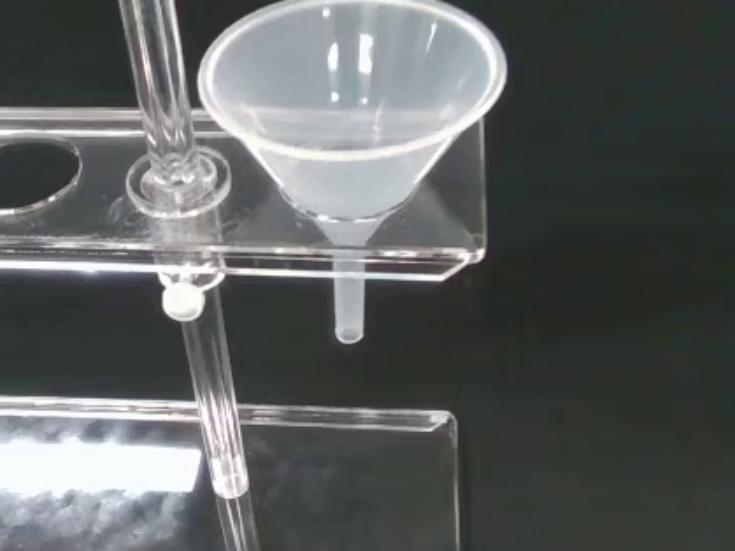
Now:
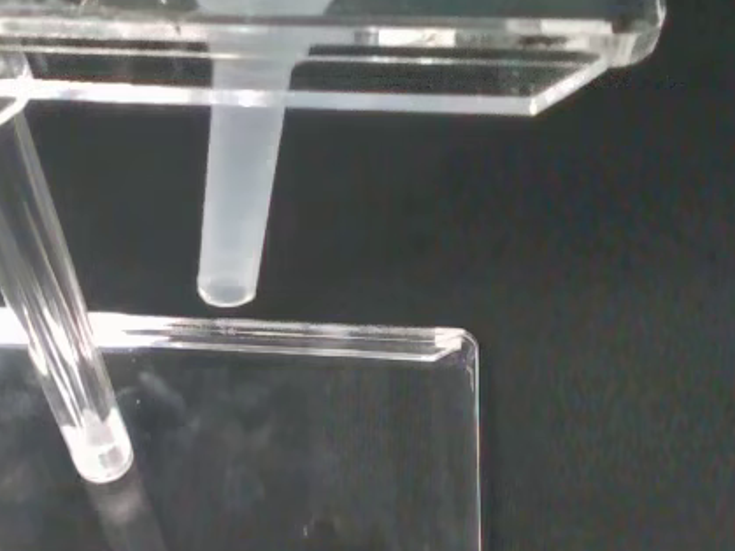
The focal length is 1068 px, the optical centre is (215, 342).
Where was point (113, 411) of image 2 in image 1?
[239, 455]
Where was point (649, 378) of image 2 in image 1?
[564, 437]
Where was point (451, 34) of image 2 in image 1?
[409, 252]
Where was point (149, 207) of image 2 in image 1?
[252, 339]
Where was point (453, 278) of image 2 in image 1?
[445, 380]
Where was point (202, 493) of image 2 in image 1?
[291, 505]
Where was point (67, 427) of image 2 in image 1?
[216, 455]
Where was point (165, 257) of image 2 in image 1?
[263, 368]
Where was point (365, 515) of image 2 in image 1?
[390, 515]
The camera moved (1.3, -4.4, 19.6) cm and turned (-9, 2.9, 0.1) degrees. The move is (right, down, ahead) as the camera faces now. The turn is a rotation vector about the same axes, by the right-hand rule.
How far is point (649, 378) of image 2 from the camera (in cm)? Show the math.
Match in image 1: (564, 437)
Lens distortion: small
Without the rotation = (564, 437) rotated by (9, -2.9, -0.1) degrees = (505, 268)
Shift in x = 505 - 649 = -144 px
Pixels from centre = 505 - 215 = 290 px
Depth = (focal length · move right - pixels from centre · move ahead) / shift = (1068 · 1.3 - 290 · 19.6) / (-144) = (1388.4 - 5684) / (-144) = -4295.6 / (-144) = 29.8 cm
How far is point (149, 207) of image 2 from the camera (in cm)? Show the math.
Match in image 1: (252, 339)
Lens distortion: small
Without the rotation = (252, 339) rotated by (9, -2.9, -0.1) degrees = (198, 170)
Shift in x = 198 - 149 = 49 px
Pixels from centre = 198 - 215 = -17 px
Depth = (focal length · move right - pixels from centre · move ahead) / shift = (1068 · 1.3 - (-17) · 19.6) / 49 = (1388.4 - (-333.2)) / 49 = 1721.6 / 49 = 35.1 cm
